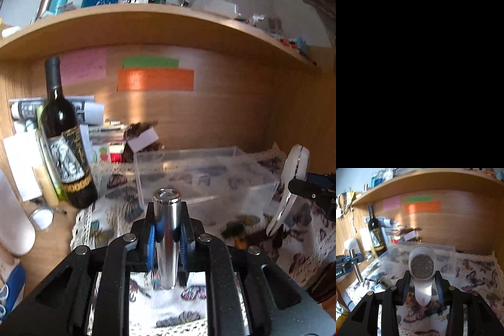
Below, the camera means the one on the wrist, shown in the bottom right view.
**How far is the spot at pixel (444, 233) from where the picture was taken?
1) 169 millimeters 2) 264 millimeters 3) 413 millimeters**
3)

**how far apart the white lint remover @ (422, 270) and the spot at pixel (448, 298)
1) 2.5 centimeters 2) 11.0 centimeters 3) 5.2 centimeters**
3)

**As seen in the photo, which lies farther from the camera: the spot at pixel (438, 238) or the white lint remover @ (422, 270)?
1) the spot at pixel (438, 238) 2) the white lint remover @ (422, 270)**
1)

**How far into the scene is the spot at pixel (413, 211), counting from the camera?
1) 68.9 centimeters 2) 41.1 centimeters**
2)

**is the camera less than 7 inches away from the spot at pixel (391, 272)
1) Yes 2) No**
2)

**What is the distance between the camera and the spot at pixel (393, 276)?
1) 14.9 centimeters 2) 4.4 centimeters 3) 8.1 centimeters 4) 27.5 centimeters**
4)

